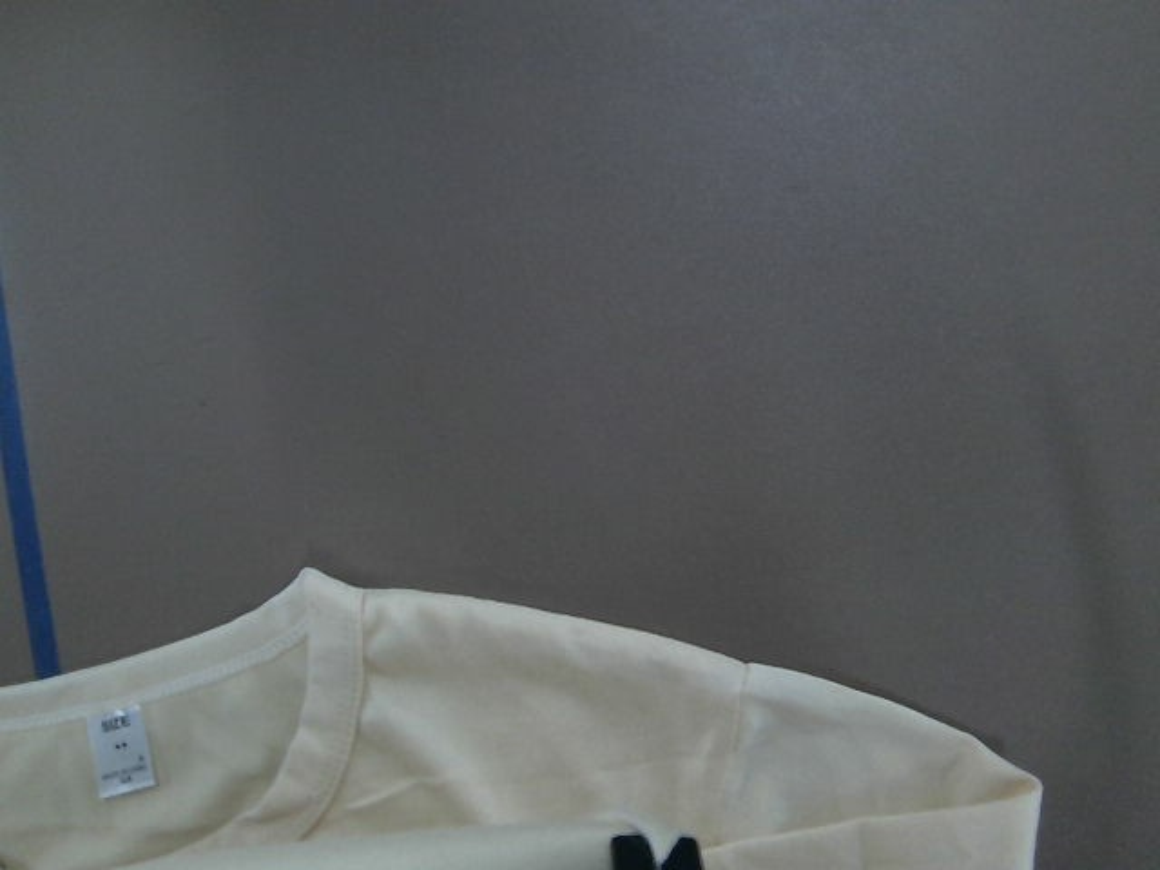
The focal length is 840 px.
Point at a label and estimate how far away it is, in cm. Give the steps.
Position in the image: (122, 747)
Opposite edges: (111, 713), (129, 793)
Apparent size = √((129 - 111)² + (793 - 713)²) = 82 px
Real size ≈ 2.6 cm
Distance from the camera = focal length × real size / apparent size = 840 × 2.6 / 82 = 26.6 cm
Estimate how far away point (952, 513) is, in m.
0.228
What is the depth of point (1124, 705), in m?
0.218
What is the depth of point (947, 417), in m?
0.230
